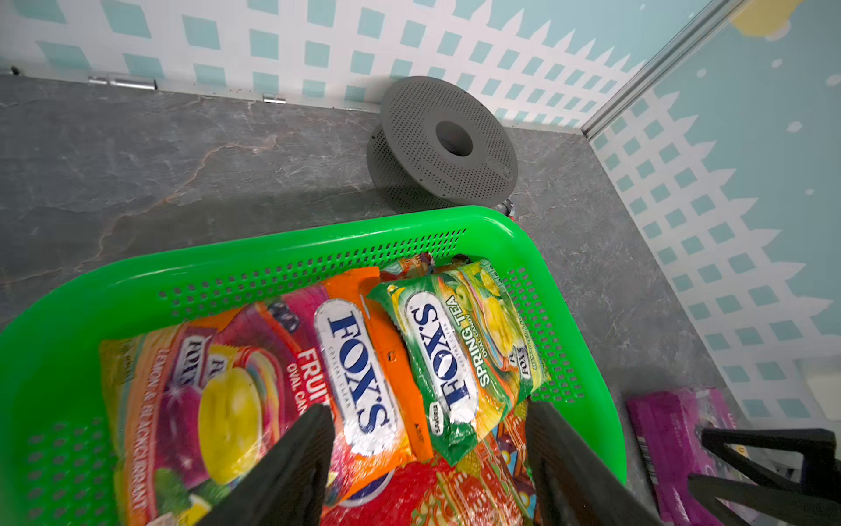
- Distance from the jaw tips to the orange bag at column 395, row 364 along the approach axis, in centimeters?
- 9.7 cm
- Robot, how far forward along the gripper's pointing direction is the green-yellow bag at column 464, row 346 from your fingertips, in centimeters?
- 12.0 cm
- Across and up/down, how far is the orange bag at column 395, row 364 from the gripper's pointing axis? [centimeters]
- 2.1 cm left / 7.6 cm down
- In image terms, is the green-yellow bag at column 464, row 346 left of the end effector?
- no
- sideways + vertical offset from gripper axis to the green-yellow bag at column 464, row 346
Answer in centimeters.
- 3.3 cm right / 8.2 cm down
